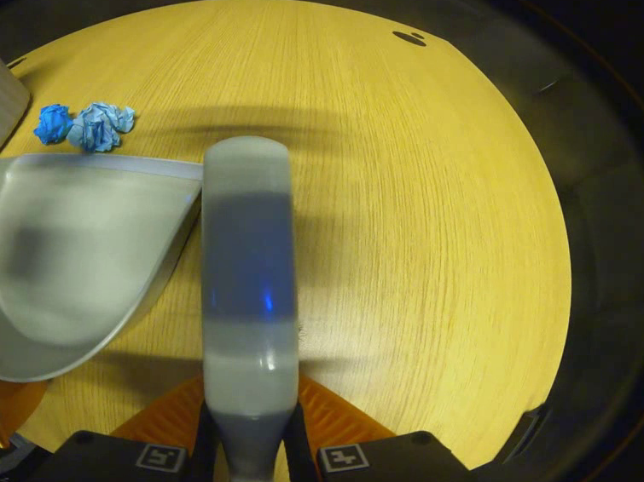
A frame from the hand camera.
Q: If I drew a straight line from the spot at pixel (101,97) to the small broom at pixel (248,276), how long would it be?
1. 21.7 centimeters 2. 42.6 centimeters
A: 1
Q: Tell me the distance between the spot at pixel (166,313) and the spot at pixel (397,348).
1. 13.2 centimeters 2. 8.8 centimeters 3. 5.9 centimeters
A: 1
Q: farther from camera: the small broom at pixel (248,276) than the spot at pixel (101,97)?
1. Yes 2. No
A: 2
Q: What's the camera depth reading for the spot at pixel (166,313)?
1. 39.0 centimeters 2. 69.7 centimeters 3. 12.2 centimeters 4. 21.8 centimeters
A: 3
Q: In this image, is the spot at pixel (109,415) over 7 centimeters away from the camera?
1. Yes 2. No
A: 1
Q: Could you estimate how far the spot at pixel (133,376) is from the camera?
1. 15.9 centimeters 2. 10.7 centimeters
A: 2
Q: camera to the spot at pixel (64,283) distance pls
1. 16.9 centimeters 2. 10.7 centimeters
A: 2
